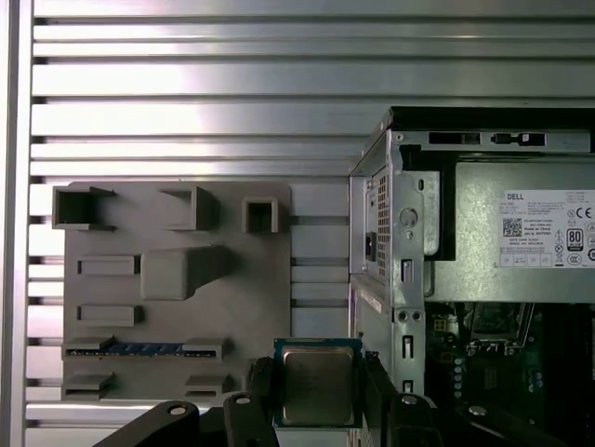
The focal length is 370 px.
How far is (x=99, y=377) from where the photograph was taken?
1.115 ft

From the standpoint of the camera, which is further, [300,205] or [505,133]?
[300,205]

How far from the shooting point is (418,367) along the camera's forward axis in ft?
0.596

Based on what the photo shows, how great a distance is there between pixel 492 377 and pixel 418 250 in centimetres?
22.7

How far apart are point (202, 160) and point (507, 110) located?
0.266 m

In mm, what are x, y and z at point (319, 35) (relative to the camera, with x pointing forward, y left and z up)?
(362, -21, 190)

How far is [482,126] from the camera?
0.188 meters

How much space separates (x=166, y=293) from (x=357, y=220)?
0.635 ft

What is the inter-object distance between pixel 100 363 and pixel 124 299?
0.066 metres

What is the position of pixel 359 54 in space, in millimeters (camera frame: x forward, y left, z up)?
(361, -61, 171)

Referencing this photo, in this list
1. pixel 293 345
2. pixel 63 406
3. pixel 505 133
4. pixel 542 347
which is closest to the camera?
pixel 293 345

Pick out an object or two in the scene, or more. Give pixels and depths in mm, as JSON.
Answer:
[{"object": "tray", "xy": [168, 280], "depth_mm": 211}, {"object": "cpu", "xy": [318, 382], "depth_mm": 148}]

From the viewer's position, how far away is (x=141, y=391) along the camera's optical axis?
348mm

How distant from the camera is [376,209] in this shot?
299mm

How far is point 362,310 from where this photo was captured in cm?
27.7

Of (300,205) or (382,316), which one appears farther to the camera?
(300,205)

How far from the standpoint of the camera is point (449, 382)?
33.0cm

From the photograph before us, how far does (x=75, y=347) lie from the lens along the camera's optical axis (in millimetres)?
326
